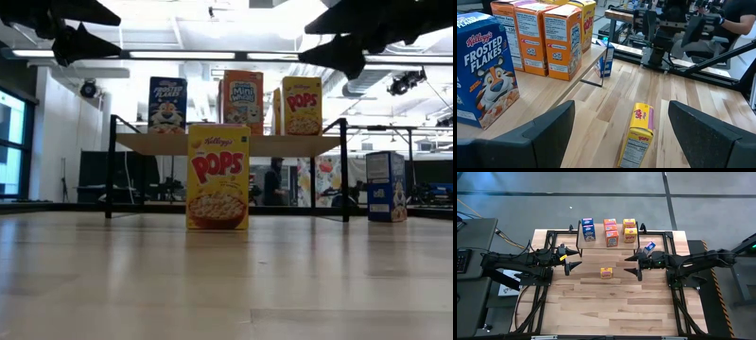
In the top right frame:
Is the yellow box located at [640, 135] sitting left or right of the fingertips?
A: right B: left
A: right
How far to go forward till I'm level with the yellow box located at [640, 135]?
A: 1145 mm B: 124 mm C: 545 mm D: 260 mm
B: 124 mm
